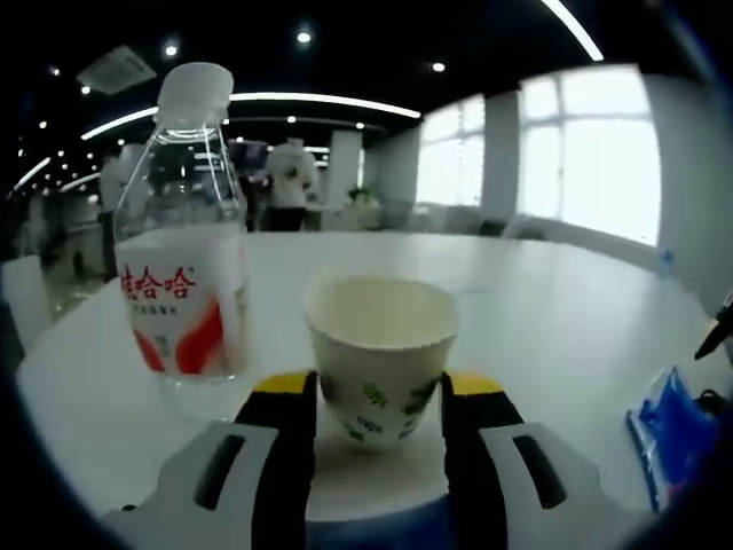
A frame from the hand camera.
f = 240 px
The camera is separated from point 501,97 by 2.25 meters.
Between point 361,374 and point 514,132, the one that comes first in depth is point 361,374.
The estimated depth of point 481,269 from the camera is 0.48 meters.
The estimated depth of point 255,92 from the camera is 2.68 meters.
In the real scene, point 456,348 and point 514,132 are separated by 3.06 meters, point to point.
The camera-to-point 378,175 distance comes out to 5.55 meters.
